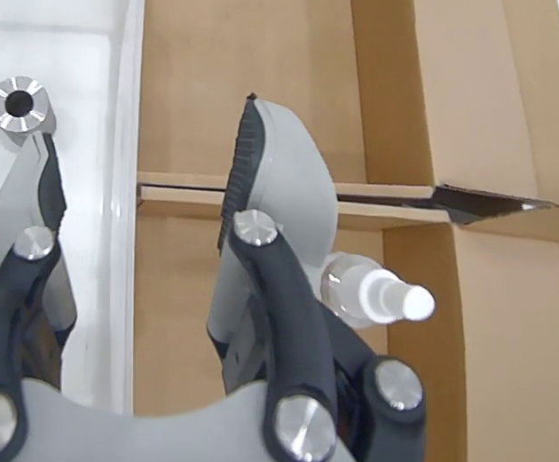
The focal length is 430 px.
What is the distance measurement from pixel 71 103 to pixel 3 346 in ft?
0.891

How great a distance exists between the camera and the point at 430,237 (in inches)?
13.33

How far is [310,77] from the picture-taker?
0.361 m

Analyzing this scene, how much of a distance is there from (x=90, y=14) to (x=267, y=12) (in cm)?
15.4

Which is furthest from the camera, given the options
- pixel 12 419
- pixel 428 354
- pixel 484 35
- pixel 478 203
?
pixel 484 35

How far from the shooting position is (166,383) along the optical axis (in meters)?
0.309

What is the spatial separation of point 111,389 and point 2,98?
0.182 metres

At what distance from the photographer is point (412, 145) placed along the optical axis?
333 millimetres

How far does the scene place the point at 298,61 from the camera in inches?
14.07

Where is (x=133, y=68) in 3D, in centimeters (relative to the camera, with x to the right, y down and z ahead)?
(-8.0, -8.8, 21.5)

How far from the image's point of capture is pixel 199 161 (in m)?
0.321

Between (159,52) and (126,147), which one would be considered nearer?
(126,147)

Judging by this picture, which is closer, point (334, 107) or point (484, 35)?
point (334, 107)

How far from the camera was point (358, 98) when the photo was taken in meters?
0.378

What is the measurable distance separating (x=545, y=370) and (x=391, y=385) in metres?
0.387

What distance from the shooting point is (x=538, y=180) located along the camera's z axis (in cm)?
47.1

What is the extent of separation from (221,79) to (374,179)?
0.486 feet

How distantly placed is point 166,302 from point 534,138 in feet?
1.304

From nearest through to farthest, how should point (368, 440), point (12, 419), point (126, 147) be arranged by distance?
point (12, 419) < point (368, 440) < point (126, 147)

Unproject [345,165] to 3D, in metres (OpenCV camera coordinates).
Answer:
(0.052, -0.053, 0.369)

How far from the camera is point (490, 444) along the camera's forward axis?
0.340 meters

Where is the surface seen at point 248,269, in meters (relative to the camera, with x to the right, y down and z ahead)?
(-0.007, 0.008, 0.088)

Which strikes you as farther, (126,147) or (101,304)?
(101,304)
